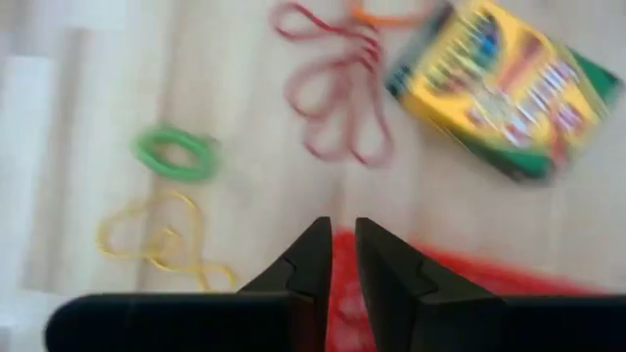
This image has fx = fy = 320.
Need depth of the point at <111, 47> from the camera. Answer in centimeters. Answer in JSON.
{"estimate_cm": 23.6}

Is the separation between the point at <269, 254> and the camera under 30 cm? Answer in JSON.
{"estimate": true}

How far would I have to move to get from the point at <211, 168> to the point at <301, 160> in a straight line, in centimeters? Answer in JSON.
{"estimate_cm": 6.4}

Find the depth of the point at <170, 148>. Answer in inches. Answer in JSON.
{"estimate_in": 8.9}

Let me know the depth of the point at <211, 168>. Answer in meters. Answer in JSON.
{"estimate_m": 0.222}

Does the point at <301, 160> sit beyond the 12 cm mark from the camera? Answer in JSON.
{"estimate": true}

